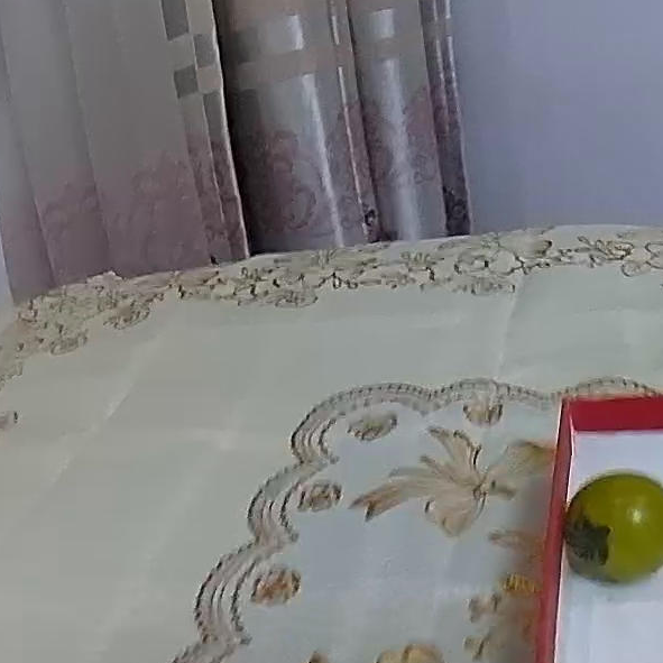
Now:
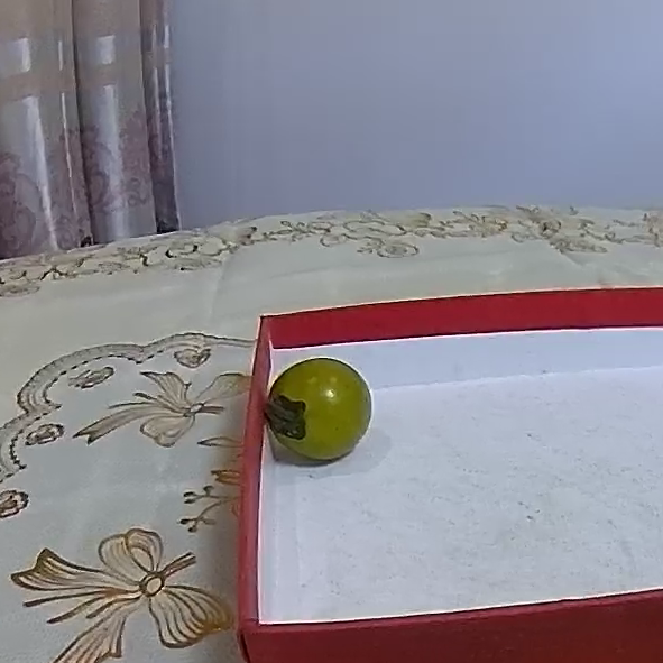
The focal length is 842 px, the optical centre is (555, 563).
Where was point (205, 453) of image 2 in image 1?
[495, 553]
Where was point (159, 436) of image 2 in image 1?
[445, 521]
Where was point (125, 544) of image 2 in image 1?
out of view
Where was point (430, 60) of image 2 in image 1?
out of view
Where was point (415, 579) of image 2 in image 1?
out of view
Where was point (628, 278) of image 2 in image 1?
out of view
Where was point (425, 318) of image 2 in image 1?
out of view
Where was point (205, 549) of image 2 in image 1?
out of view
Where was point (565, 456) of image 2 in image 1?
out of view
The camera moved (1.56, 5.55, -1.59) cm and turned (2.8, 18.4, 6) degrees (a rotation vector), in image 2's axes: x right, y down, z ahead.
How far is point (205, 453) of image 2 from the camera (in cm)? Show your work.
In image 1: (495, 553)
Lens distortion: too large to triangulate
Depth: about 28.0 cm
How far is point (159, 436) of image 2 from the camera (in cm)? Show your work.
In image 1: (445, 521)
Lens distortion: too large to triangulate
Depth: about 28.9 cm
